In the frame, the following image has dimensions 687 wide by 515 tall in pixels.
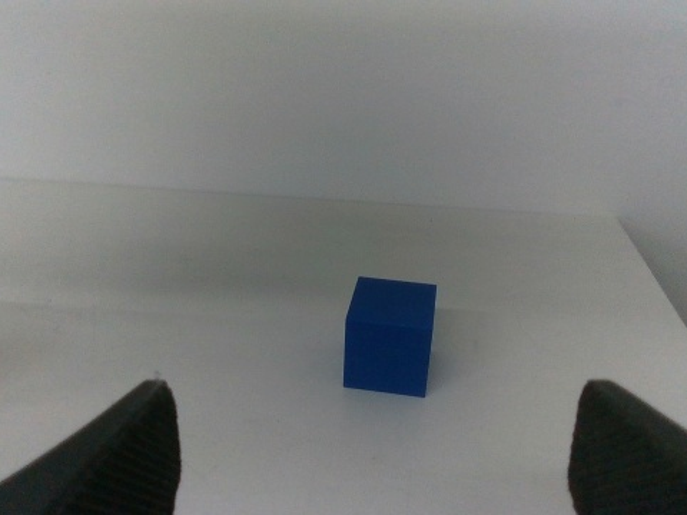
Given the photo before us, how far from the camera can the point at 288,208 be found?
0.624m

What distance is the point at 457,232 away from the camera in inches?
23.32

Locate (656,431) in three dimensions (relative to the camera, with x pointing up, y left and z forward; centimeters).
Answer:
(-2.5, -4.5, 9.5)

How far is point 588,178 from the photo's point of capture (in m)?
0.610

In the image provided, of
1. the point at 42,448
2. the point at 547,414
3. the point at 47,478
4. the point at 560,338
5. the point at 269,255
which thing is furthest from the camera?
the point at 269,255

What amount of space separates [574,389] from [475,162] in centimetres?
27.6

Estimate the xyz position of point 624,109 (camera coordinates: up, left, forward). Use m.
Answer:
(0.131, -0.248, 0.579)

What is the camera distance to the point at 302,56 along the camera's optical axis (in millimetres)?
580

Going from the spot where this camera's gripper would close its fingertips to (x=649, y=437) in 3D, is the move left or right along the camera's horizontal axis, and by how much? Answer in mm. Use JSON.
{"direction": "right", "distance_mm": 38}

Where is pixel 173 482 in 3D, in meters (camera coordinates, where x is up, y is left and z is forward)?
(-0.040, 0.030, 0.115)

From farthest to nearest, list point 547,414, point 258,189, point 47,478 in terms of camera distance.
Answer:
point 258,189 → point 547,414 → point 47,478

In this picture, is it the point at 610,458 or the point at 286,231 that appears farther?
the point at 286,231

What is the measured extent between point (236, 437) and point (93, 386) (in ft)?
0.320

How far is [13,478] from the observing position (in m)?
0.083

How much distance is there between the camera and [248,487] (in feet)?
1.047

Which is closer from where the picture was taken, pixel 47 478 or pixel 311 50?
pixel 47 478

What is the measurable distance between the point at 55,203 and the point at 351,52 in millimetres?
313

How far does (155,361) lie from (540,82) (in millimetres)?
403

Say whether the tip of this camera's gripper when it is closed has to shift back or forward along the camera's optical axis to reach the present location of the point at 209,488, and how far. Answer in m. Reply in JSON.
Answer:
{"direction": "forward", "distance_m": 0.198}

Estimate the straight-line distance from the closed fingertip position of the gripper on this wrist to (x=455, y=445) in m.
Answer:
0.248

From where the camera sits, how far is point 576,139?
1.953ft

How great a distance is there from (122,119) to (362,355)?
1.261ft

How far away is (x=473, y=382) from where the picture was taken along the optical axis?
1.305ft

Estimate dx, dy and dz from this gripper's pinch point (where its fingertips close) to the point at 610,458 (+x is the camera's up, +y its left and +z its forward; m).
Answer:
(0.001, -0.037, -0.016)

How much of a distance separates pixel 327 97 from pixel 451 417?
1.105ft

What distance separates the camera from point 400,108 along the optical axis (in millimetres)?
595

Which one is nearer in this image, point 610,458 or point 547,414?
point 610,458
